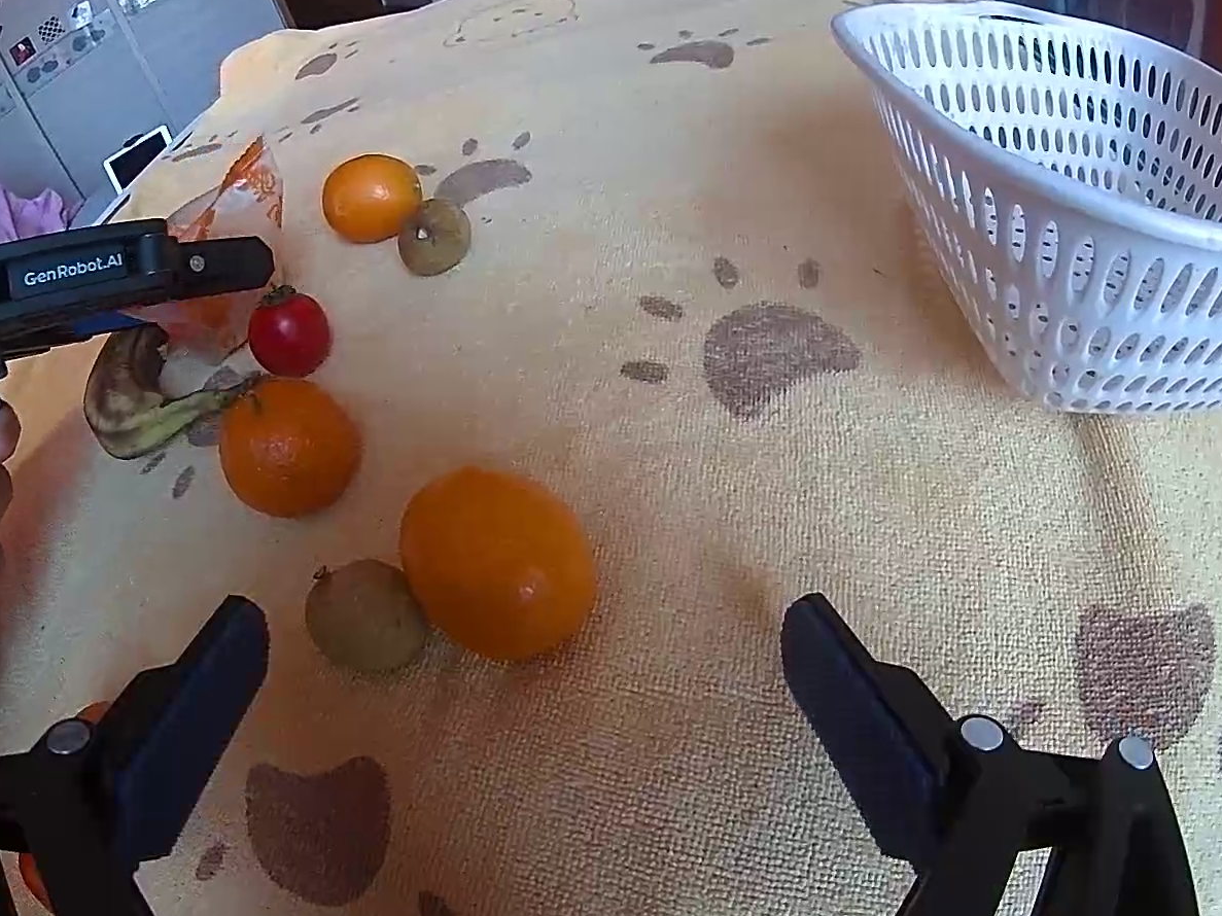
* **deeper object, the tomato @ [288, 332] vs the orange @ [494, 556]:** The tomato.
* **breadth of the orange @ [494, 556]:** 37 mm.
